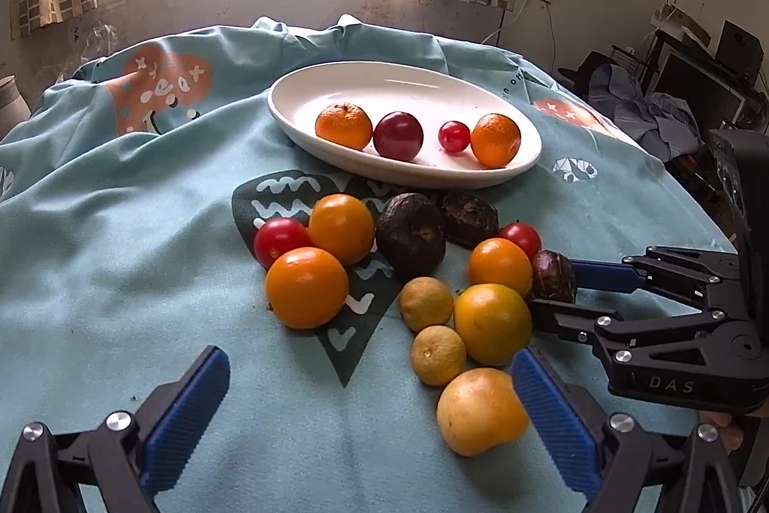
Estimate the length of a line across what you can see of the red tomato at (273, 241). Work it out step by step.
True size ≈ 2.9 cm
Opposite edges: (254, 252), (303, 225)
Size in the image = √((303 - 254)² + (252 - 225)²) = 56 px
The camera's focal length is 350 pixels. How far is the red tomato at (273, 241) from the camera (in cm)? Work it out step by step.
Depth = focal length × true size / size in the image = 350 × 2.9 / 56 = 18.1 cm
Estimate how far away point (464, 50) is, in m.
0.446
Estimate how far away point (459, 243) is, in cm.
21.7
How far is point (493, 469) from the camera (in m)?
0.123
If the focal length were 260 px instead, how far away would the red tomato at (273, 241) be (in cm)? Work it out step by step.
Depth = focal length × true size / size in the image = 260 × 2.9 / 56 = 13.5 cm
